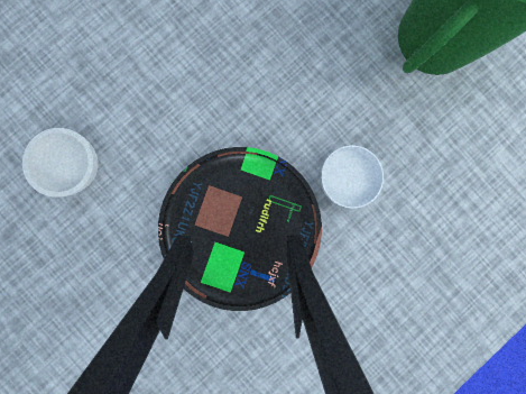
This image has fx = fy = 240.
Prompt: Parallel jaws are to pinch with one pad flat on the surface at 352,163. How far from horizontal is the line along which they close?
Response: 90°.

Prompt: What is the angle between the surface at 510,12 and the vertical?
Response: 0°.

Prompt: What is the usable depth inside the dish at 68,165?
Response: 0.4 inches.

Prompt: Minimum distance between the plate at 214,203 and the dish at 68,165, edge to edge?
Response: 2.5 inches.

